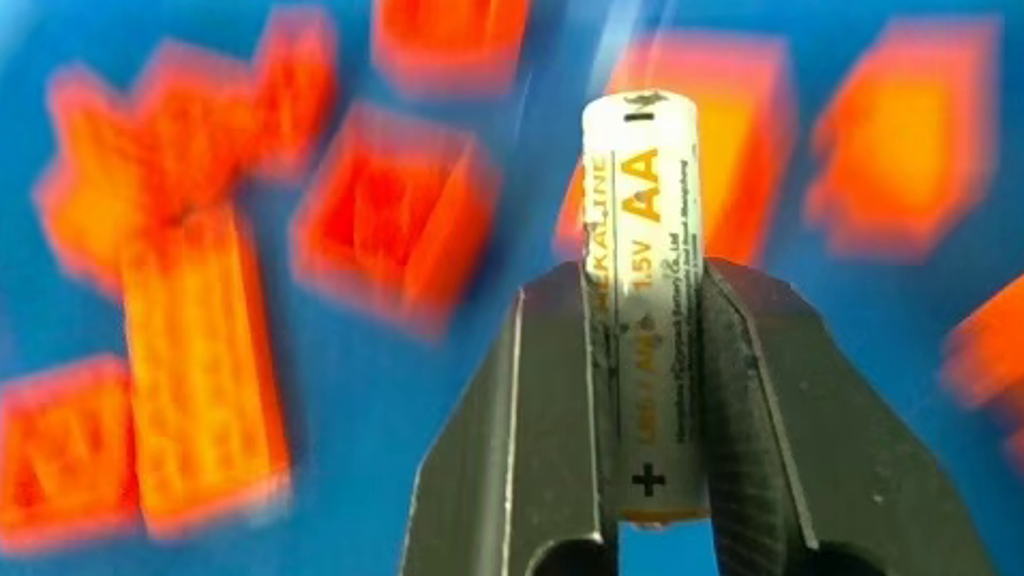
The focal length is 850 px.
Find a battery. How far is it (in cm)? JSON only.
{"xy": [641, 161], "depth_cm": 9.3}
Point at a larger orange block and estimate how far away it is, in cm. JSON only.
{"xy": [213, 461], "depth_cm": 17.4}
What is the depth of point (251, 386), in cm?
17.7
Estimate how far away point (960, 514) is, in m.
0.06
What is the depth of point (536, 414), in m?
0.07
